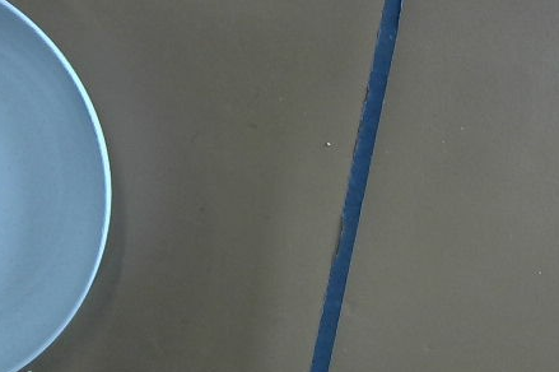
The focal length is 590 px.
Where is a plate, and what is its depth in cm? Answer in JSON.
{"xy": [29, 153], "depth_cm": 31.6}
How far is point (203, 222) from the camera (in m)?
0.326
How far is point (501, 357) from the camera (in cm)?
33.0
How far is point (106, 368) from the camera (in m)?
0.332
